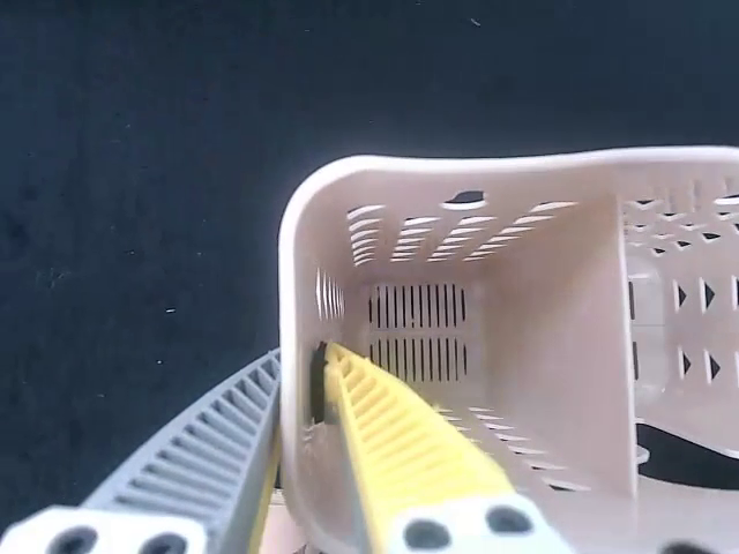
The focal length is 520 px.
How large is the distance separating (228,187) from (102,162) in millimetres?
68

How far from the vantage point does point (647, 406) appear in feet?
0.75

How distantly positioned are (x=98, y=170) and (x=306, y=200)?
21.2 cm

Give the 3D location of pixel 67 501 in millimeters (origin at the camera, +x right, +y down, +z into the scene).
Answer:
(-141, 113, 257)

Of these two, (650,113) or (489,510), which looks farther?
(650,113)

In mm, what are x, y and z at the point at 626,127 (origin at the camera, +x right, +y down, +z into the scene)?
(150, -79, 293)

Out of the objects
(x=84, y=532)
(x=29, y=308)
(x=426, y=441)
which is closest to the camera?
(x=84, y=532)

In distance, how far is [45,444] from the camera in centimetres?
26.2

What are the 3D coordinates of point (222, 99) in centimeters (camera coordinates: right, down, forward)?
(-7.3, -9.3, 28.9)

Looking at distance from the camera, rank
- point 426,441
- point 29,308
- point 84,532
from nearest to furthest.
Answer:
point 84,532 < point 426,441 < point 29,308

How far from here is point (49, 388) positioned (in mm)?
267

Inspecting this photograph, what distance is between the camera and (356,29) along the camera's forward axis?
0.30 meters

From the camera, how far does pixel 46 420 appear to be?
0.866ft

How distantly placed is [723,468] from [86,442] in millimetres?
321

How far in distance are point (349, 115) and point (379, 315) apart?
115 millimetres

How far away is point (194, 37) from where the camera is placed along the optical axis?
294 millimetres

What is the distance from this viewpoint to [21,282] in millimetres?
274

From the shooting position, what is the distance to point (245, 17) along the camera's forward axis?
296 mm

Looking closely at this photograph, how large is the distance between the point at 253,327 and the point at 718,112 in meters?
0.28

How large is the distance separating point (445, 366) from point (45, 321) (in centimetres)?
20.4

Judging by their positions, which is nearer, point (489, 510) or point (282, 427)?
point (489, 510)

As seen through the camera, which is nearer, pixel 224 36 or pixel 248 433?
pixel 248 433

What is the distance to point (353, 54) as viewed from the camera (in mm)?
295
